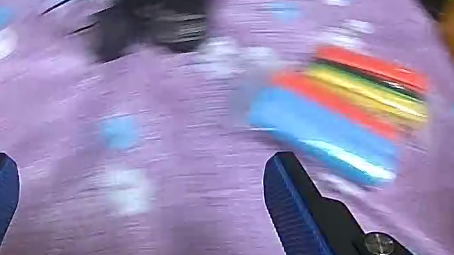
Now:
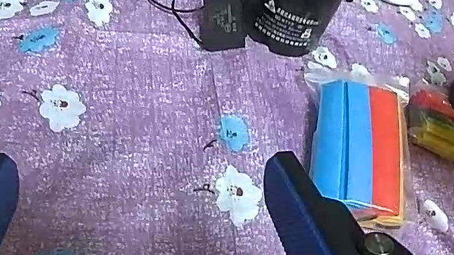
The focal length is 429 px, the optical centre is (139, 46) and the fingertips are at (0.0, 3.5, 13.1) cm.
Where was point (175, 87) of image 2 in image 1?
[68, 101]
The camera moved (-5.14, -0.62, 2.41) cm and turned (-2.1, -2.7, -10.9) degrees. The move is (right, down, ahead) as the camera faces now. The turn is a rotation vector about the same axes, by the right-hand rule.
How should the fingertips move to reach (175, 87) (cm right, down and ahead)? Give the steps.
Match in image 1: (68, 101)
Lens distortion: small
Corrected for the turn = (68, 101) rotated by (2.1, 2.7, 10.9) degrees = (81, 73)
Parallax in x = 81 − 175 = -94 px
Pixels from centre = 81 − 139 = -58 px
Depth = (focal length × move right − pixels from centre × move ahead) / parallax = (429 × (-5.14) − (-58) × 2.41) / (-94) = (-2205.06 − (-139.78)) / (-94) = -2065.28 / (-94) = 22.0 cm
Right of the camera = (x − centre x) × depth / focal length = (175 − 139) × 22.0 / 429 = 1.8 cm
Down from the camera = (y − centre y) × depth / focal length = (87 − 46) × 22.0 / 429 = 2.1 cm
From the fingertips = (right, down, depth) − fingertips = (1.8, 2.1, 22.0) − (0.0, 3.5, 13.1) = (1.8, -1.4, 8.9) cm
If I closed now, would that point be between the fingertips? no
